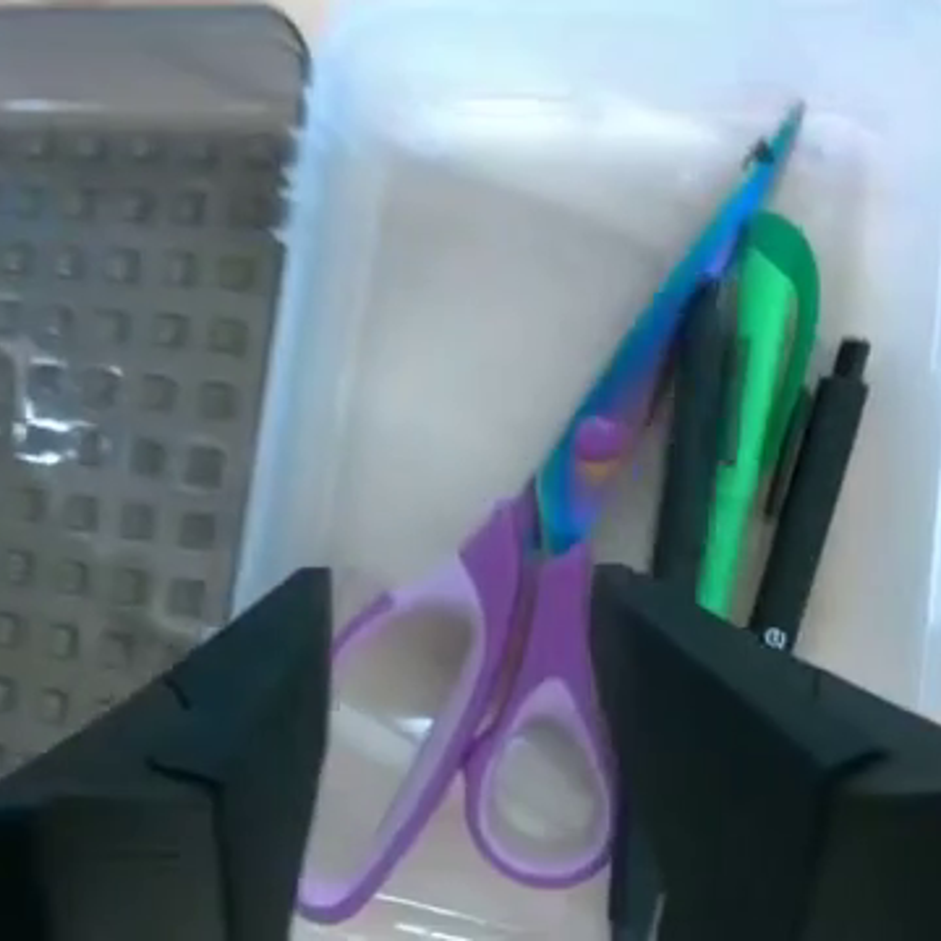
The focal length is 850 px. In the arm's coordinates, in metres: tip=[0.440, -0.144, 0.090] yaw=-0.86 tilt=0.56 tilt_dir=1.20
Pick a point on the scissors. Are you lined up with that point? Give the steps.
Scissors: pixel (547, 602)
Where the gripper would land: (554, 603)
Gap right in the picture: about -0.002 m
Gap up in the picture: about 0.001 m
Picture right, in the arm's axes = (cos(yaw), sin(yaw)) = (cos(-0.86), sin(-0.86)) = (0.652, -0.758)
Picture up, in the arm's axes = (-sin(yaw), cos(yaw)) = (0.758, 0.652)
Move = gap right * picture right + gap up * picture up = -0.002 * (0.652, -0.758) + 0.001 * (0.758, 0.652) = (-0.001, 0.002) m
Target = tip + move = (0.440, -0.144) + (-0.001, 0.002) = (0.439, -0.142) m
Distance to move = sqrt((-0.001)^2 + 0.002^2) = 0.002 m
Lined up (within 0.02 m)? 0.002 < 0.02, so yes
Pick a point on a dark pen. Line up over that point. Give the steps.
Dark pen: pixel (819, 484)
Where the gripper would land: (554, 603)
Gap right in the picture: about 0.056 m
Gap up in the picture: about 0.025 m
Picture right, in the arm's axes = (cos(yaw), sin(yaw)) = (cos(-0.86), sin(-0.86)) = (0.652, -0.758)
Picture up, in the arm's axes = (-sin(yaw), cos(yaw)) = (0.758, 0.652)
Move = gap right * picture right + gap up * picture up = 0.056 * (0.652, -0.758) + 0.025 * (0.758, 0.652) = (0.055, -0.026) m
Target = tip + move = (0.440, -0.144) + (0.055, -0.026) = (0.495, -0.170) m
Distance to move = sqrt(0.055^2 + (-0.026)^2) = 0.061 m
Lined up before moving (within 0.02 m)? 0.061 >= 0.02, so no
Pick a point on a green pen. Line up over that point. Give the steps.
Green pen: pixel (767, 393)
Where the gripper would land: (554, 603)
Gap right in the picture: about 0.046 m
Gap up in the picture: about 0.046 m
Picture right, in the arm's axes = (cos(yaw), sin(yaw)) = (cos(-0.86), sin(-0.86)) = (0.652, -0.758)
Picture up, in the arm's axes = (-sin(yaw), cos(yaw)) = (0.758, 0.652)
Move = gap right * picture right + gap up * picture up = 0.046 * (0.652, -0.758) + 0.046 * (0.758, 0.652) = (0.065, -0.005) m
Target = tip + move = (0.440, -0.144) + (0.065, -0.005) = (0.505, -0.149) m
Distance to move = sqrt(0.065^2 + (-0.005)^2) = 0.065 m
Lined up before moving (within 0.02 m)? 0.065 >= 0.02, so no
